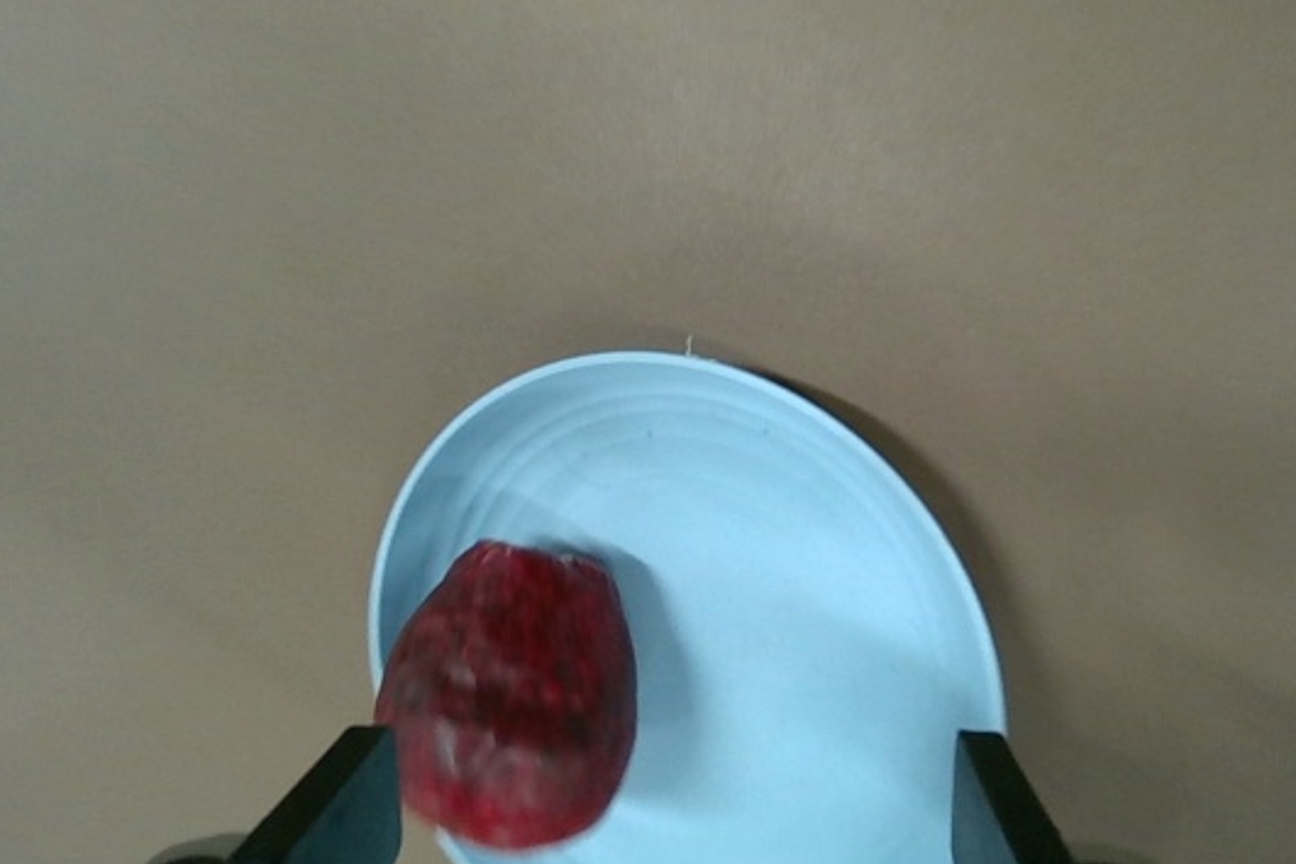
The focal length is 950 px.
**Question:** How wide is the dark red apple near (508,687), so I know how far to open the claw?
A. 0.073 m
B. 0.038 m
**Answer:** A

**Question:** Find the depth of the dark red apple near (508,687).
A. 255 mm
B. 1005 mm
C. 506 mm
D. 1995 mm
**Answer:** A

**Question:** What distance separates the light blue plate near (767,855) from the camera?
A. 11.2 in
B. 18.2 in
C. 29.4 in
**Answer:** A

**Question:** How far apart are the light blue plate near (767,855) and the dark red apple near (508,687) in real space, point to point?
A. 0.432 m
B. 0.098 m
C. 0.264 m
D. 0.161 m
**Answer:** B

